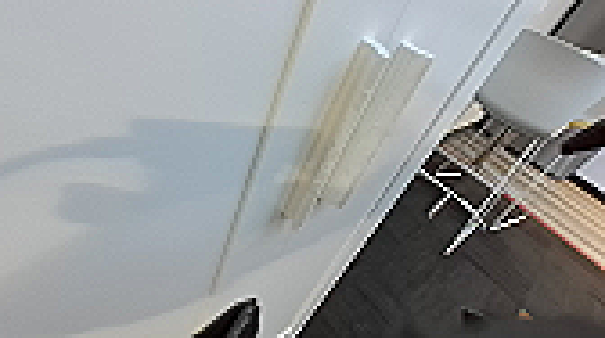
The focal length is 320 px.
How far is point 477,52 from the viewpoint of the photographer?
0.450 metres

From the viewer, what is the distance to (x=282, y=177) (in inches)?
12.64

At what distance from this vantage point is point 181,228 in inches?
10.70

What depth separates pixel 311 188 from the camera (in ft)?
1.055

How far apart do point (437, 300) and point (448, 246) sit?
41.3 cm

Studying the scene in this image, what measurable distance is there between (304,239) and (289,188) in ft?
0.614

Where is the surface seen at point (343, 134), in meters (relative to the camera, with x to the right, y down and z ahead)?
(0.039, -0.037, 0.277)

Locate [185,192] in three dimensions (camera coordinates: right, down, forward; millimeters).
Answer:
(-84, 11, 242)

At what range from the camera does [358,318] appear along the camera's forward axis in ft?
4.320

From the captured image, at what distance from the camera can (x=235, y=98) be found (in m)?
0.209

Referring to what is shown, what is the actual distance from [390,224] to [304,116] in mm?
1658

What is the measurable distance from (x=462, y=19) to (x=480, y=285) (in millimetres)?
1671

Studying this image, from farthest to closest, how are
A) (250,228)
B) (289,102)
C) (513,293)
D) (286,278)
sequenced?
(513,293) > (286,278) > (250,228) > (289,102)

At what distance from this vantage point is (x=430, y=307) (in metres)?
1.463

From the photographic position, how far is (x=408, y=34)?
0.957 ft

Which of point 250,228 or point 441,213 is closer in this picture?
point 250,228

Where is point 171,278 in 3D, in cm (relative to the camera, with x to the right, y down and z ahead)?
(-12.6, 10.0, 31.9)

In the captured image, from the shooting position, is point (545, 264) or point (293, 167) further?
point (545, 264)

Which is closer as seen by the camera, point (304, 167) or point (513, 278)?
point (304, 167)

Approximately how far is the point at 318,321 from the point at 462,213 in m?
1.344

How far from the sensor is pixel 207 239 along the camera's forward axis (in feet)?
1.021

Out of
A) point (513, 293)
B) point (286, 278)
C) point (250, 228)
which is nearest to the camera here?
point (250, 228)

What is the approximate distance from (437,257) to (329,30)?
1752mm
